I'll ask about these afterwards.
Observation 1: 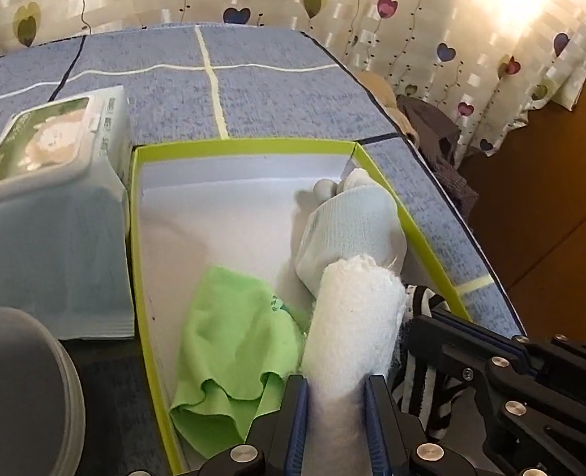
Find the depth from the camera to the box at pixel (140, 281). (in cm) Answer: 13.9 centimetres
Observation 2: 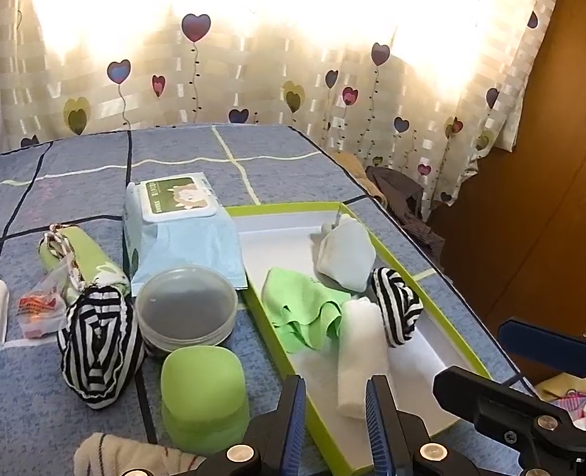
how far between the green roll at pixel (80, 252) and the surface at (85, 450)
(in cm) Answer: 18.3 centimetres
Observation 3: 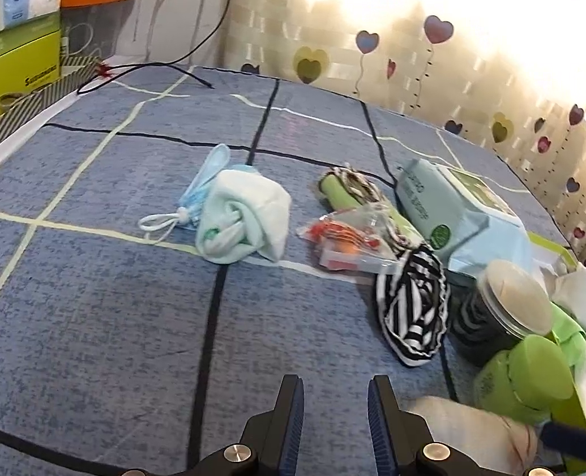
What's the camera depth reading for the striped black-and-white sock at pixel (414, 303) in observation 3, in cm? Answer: 22.3 centimetres
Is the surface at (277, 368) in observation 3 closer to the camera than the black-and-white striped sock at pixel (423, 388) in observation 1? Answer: No
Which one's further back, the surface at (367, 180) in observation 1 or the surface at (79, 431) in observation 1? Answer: The surface at (367, 180) in observation 1
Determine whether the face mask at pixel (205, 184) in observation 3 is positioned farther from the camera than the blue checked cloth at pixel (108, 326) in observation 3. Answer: Yes
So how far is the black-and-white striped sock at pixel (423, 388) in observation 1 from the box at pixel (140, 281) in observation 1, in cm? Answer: 13.2 centimetres
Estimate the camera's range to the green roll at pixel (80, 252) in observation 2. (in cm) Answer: 27.3 centimetres
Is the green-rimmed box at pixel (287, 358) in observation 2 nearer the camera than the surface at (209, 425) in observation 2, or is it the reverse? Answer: The surface at (209, 425) in observation 2
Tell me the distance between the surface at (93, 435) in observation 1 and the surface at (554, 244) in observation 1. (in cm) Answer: 98.0 centimetres
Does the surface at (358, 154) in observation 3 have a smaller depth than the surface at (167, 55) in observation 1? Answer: No
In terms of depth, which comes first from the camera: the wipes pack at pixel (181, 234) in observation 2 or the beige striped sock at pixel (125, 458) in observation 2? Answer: The beige striped sock
